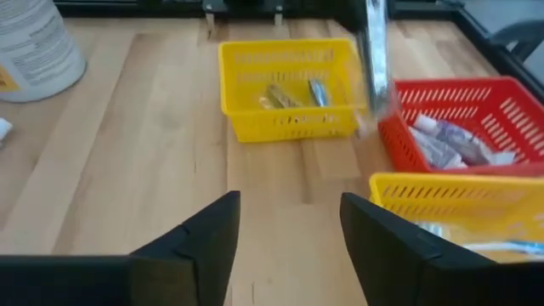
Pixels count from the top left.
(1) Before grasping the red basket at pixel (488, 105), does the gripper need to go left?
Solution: no
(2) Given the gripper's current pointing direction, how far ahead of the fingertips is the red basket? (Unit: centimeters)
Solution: 21.6 centimeters
